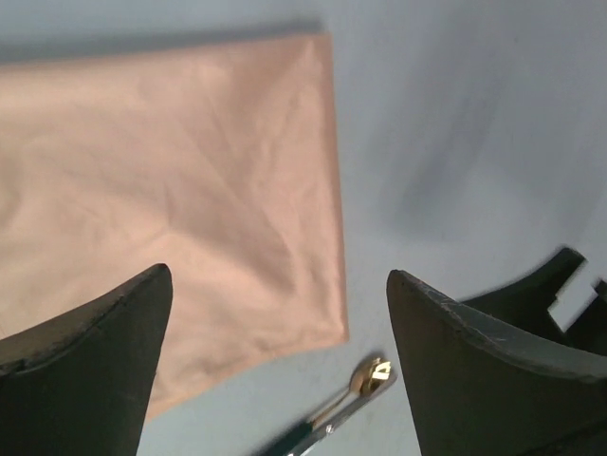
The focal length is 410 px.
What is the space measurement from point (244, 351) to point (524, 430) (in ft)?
0.933

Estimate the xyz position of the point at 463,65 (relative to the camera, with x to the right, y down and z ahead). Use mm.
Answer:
(145, -148, 377)

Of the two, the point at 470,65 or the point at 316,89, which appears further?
the point at 470,65

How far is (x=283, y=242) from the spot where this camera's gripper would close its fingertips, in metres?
0.171

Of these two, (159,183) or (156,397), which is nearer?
(159,183)

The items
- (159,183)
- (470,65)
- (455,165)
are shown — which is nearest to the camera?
(159,183)

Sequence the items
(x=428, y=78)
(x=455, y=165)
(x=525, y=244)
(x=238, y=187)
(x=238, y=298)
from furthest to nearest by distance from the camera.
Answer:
(x=525, y=244) > (x=455, y=165) > (x=428, y=78) > (x=238, y=298) > (x=238, y=187)

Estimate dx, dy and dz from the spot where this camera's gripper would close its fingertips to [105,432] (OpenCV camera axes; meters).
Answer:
(-0.037, 0.030, -0.056)

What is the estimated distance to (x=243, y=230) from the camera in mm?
296

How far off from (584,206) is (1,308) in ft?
2.276

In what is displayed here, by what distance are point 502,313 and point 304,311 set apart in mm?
155

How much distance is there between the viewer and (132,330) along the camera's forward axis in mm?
109

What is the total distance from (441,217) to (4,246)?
37.0cm

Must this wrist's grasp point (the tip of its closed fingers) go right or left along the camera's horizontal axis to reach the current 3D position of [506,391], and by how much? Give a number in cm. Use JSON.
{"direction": "right", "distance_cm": 4.5}

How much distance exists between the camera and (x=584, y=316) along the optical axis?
11.43 inches

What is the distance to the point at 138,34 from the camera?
0.223 m

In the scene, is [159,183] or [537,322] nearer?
[159,183]

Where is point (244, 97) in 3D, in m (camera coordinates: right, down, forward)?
(-0.040, -0.086, 0.268)

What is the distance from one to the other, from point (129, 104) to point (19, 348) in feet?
0.620

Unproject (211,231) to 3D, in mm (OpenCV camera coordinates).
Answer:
(-65, 2, 282)

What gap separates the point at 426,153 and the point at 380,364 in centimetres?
21.9

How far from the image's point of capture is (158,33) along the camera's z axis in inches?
8.99

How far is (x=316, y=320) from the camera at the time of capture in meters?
0.366

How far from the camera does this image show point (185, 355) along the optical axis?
0.983 ft

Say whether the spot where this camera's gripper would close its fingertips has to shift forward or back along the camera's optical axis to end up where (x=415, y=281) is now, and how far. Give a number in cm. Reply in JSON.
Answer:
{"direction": "back", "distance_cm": 2.2}

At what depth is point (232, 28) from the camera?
0.251m

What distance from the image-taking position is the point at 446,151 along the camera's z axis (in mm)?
397
